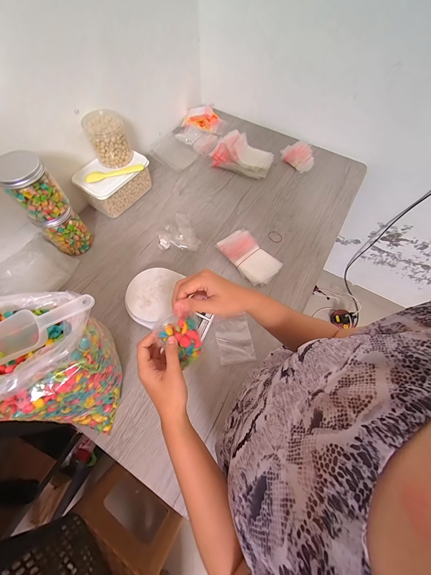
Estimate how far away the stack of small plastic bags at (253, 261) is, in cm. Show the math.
Edges: (225, 237), (270, 280)
Real size ~ 16.8 cm
Size in the image = sqrt((270 - 225)**2 + (280 - 237)**2) = 62 px
Focal length ~ 230 px
Distance = focal length * real size / size in the image = 230 * 16.8 / 62 = 62.3 cm
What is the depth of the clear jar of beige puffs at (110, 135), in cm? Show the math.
Edges: (95, 110), (123, 167)
Real size ~ 16.6 cm
Size in the image = sqrt((123 - 95)**2 + (167 - 110)**2) = 64 px
Distance = focal length * real size / size in the image = 230 * 16.6 / 64 = 59.7 cm
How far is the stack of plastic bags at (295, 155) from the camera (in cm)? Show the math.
Edges: (280, 157), (314, 157)
Real size ~ 11.3 cm
Size in the image = 314 - 280 = 34 px
Distance = focal length * real size / size in the image = 230 * 11.3 / 34 = 76.4 cm
